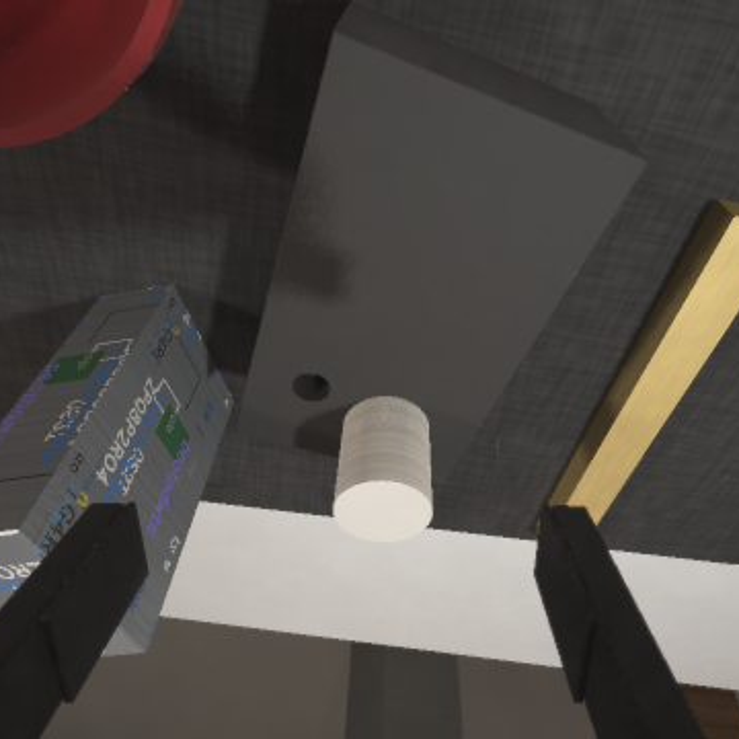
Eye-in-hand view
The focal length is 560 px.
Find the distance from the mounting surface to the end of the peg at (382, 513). ~44mm
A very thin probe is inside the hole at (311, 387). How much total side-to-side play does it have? ~16mm
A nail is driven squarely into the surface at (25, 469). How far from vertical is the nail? ~90 deg
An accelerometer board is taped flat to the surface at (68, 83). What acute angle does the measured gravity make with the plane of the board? ~17 deg
